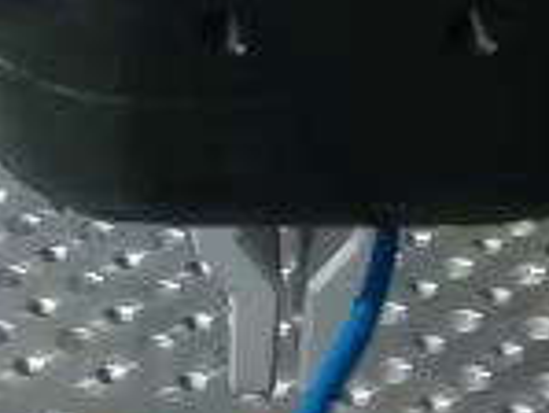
- Let me know the depth of the point at 377,330.
- 29.0 cm
- Say the depth of the point at 42,212.
- 30.9 cm
- If I drew a straight line from the point at 469,341 to the point at 477,363, how long would it be?
- 0.7 cm
- Compute the depth of the point at 477,363 in camera coordinates.
- 28.7 cm
- Tell me the distance from the camera to the point at 469,341.
- 29.3 cm
- Estimate how far from the lens the point at 138,366 is.
- 27.1 cm
- Determine the distance from the point at 425,396 to the point at 138,366.
- 7.1 cm
